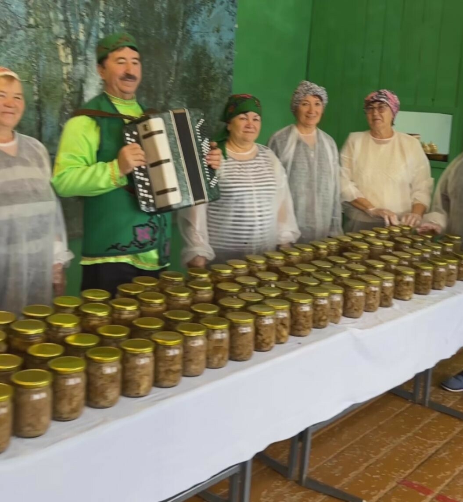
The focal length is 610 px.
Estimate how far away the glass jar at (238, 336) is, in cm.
145.5
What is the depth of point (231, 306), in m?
1.545
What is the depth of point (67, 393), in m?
1.133
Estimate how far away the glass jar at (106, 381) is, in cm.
118.8
